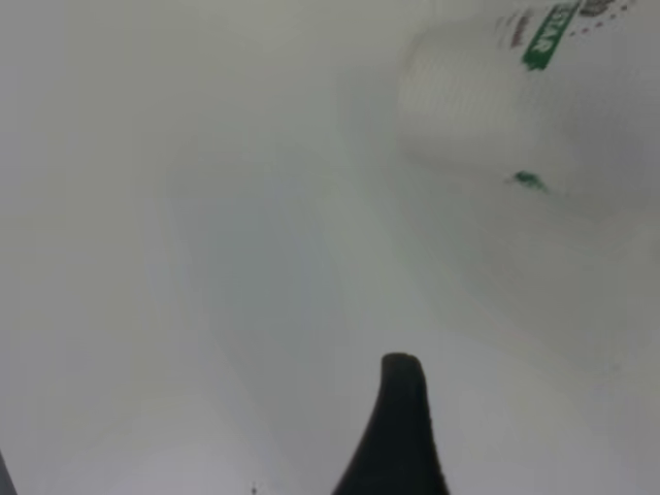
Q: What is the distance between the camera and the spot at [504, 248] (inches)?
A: 12.8 inches
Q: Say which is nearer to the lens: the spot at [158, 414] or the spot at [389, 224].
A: the spot at [389, 224]
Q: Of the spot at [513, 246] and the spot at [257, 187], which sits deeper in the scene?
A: the spot at [257, 187]
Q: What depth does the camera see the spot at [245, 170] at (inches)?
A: 14.9 inches
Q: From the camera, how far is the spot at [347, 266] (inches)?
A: 14.2 inches
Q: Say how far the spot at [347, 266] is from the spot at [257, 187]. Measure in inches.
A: 2.9 inches
